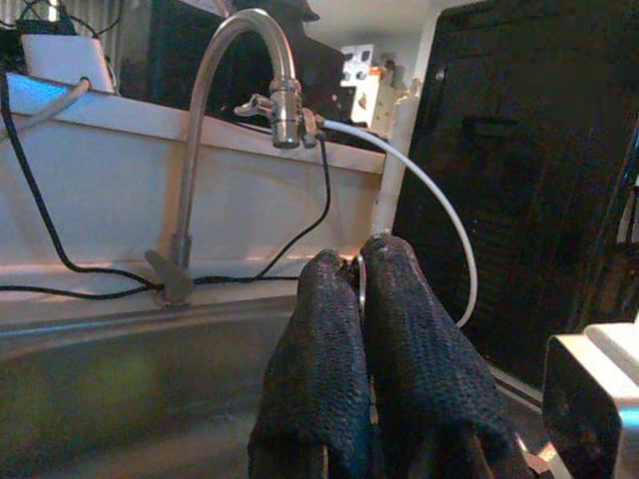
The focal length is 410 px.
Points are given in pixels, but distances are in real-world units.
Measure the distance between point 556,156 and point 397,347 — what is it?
1.511 feet

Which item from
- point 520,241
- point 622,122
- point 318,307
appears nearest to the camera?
point 318,307

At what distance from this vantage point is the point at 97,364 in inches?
16.70

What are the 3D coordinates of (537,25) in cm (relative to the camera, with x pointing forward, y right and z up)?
(45.1, 24.0, 24.0)

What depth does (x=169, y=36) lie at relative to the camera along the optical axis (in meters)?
0.525

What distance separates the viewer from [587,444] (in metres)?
0.115

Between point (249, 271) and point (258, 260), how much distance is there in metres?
0.028

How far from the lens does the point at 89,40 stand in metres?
0.386

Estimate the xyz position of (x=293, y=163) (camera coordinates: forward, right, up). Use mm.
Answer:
(625, -44, 118)

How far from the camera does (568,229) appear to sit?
435 millimetres

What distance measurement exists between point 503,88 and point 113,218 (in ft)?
1.602

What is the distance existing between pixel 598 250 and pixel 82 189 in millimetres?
554

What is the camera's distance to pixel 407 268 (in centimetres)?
8.0

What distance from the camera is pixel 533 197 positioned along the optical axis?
1.514 ft

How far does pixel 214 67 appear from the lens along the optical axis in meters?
0.422

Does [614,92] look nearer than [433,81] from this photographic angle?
Yes

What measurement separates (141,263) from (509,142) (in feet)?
1.552

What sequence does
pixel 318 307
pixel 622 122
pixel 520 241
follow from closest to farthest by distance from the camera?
pixel 318 307
pixel 622 122
pixel 520 241

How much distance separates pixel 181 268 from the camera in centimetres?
46.4

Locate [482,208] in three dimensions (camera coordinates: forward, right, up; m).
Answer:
(0.510, 0.202, 0.041)

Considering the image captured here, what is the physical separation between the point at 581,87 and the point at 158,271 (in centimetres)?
49.4

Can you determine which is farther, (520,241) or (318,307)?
(520,241)
